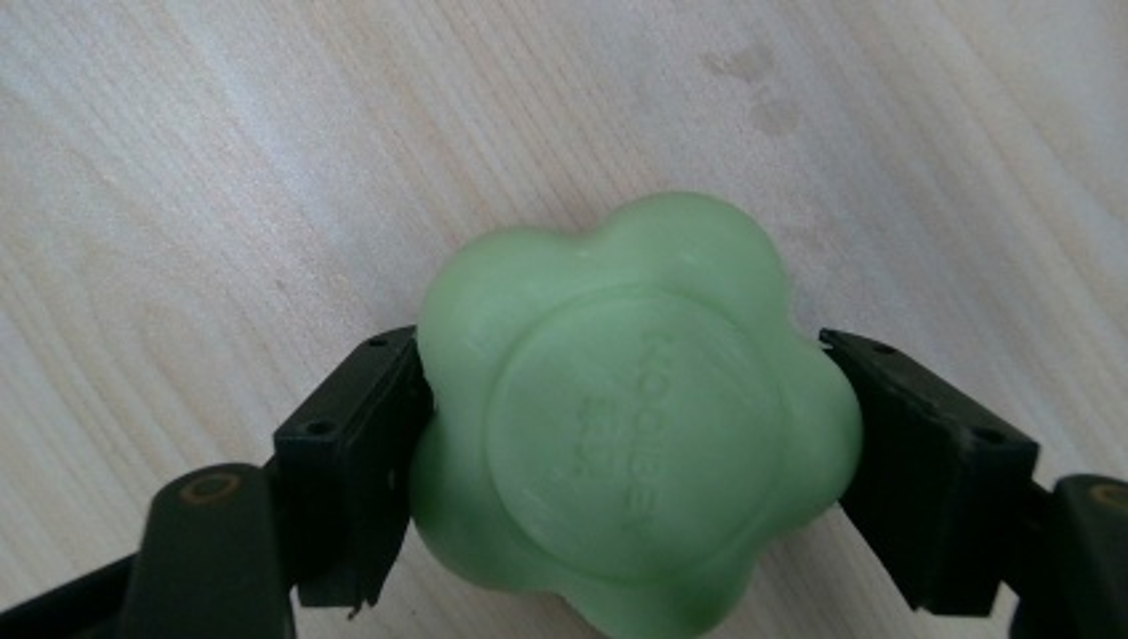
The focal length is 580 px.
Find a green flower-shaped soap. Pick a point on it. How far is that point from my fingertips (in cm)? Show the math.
Where the fingertips would meet: pixel (608, 352), depth ~ 11.2 cm
Green flower-shaped soap: pixel (645, 432), depth ~ 6.4 cm
Forward = object depth - fingertip depth = 6.4 - 11.2 = -4.8 cm
Right of the fingertips ~ 0.0 cm
Down from the fingertips ~ 0.6 cm
Distance = sqrt(forward**2 + right**2 + down**2) = sqrt((-4.8)**2 + 0.0**2 + 0.6**2) = 4.8 cm
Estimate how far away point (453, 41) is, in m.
0.101
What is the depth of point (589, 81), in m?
0.102
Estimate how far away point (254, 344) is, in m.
0.107
